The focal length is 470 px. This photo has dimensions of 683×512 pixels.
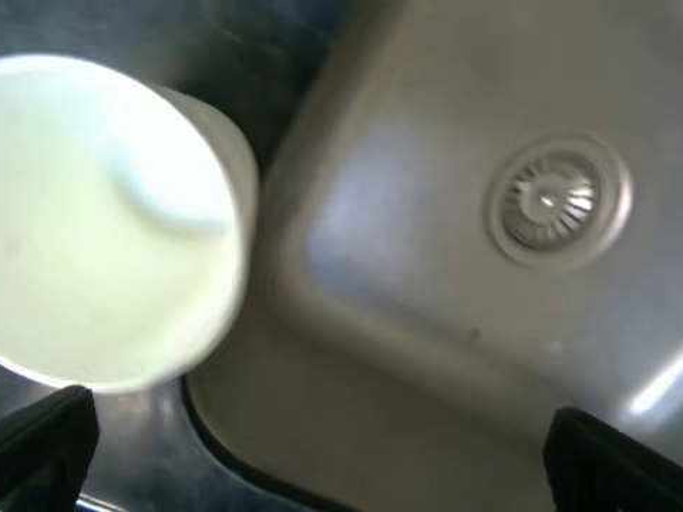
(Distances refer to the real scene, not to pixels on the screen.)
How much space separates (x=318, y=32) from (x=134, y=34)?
2.53 inches

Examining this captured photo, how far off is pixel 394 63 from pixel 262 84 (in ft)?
0.161

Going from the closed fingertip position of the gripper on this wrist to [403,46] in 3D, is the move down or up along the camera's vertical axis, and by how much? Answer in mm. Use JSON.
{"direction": "up", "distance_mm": 106}

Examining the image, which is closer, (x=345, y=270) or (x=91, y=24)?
(x=91, y=24)

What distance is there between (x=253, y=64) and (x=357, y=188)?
0.199 ft

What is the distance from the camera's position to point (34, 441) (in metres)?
0.074

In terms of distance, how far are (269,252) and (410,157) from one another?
0.070m

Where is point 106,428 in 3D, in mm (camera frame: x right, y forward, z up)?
(-120, 229, -88)

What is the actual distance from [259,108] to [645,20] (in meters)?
0.144

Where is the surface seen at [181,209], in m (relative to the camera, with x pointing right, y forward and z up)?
(-0.062, 0.177, 0.018)

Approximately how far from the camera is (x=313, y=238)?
0.644ft

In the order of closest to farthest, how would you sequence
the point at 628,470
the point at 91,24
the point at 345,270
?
the point at 628,470
the point at 91,24
the point at 345,270

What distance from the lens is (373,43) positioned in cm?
16.7

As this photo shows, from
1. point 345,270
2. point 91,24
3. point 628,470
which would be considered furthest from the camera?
point 345,270

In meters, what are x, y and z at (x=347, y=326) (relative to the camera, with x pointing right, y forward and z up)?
(0.003, 0.214, -0.032)

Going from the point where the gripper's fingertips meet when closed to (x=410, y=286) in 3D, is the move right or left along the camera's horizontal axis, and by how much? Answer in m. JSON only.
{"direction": "right", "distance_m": 0.034}

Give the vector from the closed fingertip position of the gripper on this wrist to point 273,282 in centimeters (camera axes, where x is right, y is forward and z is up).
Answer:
(-2.6, 10.6, 1.9)

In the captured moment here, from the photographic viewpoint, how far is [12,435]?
6.9 centimetres

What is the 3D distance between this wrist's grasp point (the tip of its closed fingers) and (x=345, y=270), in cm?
10.8

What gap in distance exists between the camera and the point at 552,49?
17.4cm

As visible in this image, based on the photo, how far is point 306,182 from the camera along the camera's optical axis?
0.187 meters

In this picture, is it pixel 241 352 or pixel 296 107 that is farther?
pixel 241 352

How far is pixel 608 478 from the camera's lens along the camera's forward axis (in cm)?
7.9

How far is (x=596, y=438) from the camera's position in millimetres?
83

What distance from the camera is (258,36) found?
0.532 feet

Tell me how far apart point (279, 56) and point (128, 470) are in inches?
8.72

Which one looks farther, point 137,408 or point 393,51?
point 137,408
